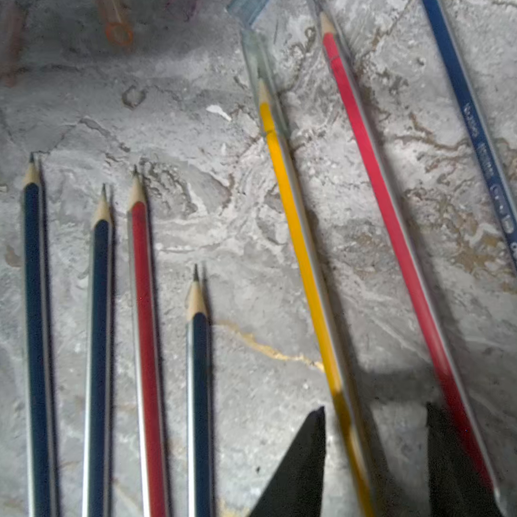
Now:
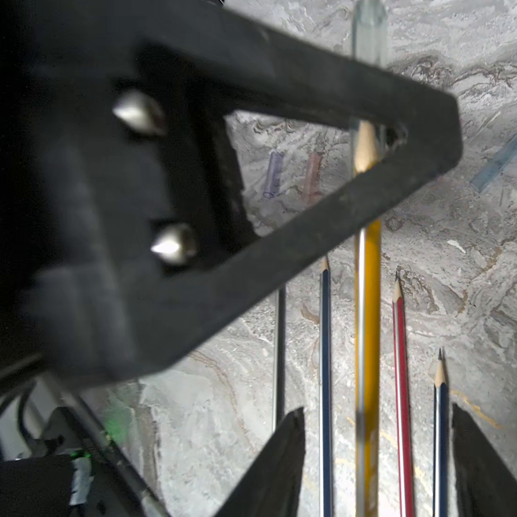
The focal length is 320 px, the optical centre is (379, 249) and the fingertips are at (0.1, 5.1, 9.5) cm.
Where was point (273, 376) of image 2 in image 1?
out of view
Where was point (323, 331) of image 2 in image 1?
[32, 278]
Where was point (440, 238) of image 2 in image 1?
[197, 106]
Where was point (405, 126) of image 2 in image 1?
out of view
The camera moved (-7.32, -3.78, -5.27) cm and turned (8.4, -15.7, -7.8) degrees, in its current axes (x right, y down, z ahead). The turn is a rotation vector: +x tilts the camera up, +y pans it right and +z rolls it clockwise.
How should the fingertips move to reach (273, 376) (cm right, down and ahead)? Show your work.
Same point in image 1: out of view, so can't triangulate
Depth ≈ 23.5 cm
Right of the camera ≈ -7.8 cm
Down from the camera ≈ 8.7 cm
From the fingertips = (right, down, depth) - fingertips = (-7.8, 8.7, 23.5) - (0.1, 5.1, 9.5) = (-7.9, 3.6, 14.0) cm
Would the fingertips close on that exact spot? no
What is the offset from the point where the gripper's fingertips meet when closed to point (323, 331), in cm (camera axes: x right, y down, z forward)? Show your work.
Same point in image 1: (32, 278)
Lens distortion: small
Without the rotation = (32, 278) rotated by (-8.4, 15.7, 7.8) degrees = (176, 282)
Shift in x = 176 - 323 = -147 px
Pixels from centre = 176 - 379 = -203 px
Depth = (focal length · move right - pixels from centre · move ahead) / shift = (320 · (-7.32) - (-203) · (-5.27)) / (-147) = (-2342.4 - 1069.81) / (-147) = -3412.21 / (-147) = 23.2 cm
Right of the camera ≈ -4.0 cm
Down from the camera ≈ 5.6 cm
From the fingertips = (right, down, depth) - fingertips = (-4.0, 5.6, 23.2) - (0.1, 5.1, 9.5) = (-4.1, 0.5, 13.7) cm
Would the fingertips close on that exact spot? no
